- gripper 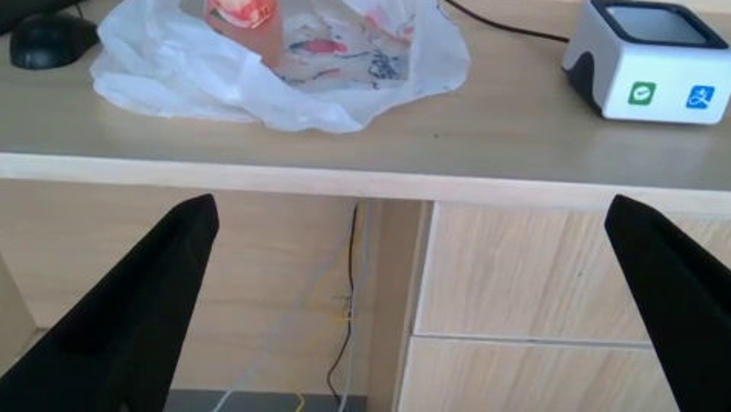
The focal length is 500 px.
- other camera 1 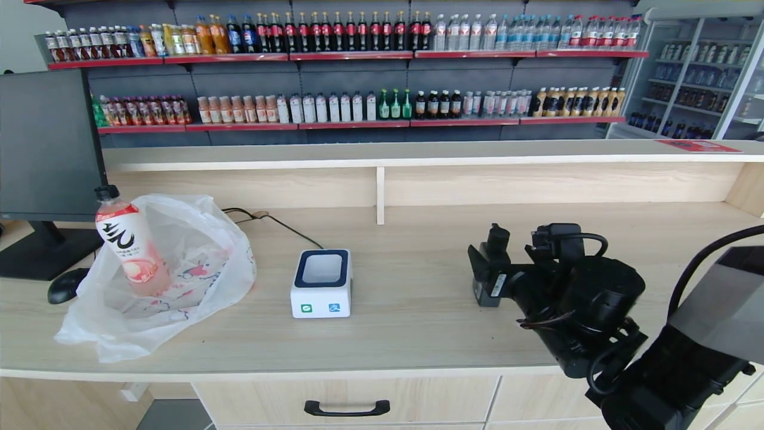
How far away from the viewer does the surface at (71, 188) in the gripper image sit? 922 mm
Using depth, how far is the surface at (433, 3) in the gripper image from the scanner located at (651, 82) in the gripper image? 208 mm
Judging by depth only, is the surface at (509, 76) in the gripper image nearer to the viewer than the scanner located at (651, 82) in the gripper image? no
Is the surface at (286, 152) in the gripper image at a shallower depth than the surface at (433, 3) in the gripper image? yes
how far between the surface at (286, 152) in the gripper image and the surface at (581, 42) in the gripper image 283 mm
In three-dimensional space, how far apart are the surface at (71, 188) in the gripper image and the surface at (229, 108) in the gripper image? 710 mm
